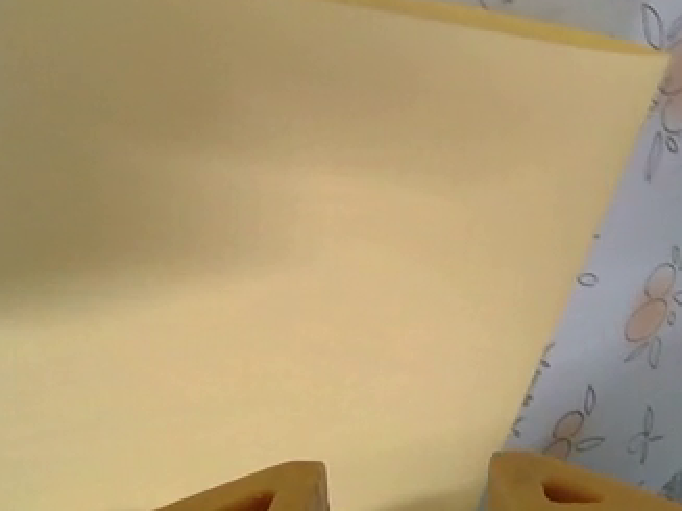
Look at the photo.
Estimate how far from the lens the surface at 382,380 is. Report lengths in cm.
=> 14.2 centimeters from the camera.
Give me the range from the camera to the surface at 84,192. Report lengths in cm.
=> 10.0 centimeters.
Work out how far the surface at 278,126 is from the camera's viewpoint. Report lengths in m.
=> Somewhere near 0.108 meters.
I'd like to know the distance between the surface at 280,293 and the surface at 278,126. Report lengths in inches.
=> Roughly 1.0 inches.
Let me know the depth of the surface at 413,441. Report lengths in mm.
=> Looks like 155 millimeters.
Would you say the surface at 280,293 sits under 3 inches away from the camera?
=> No.
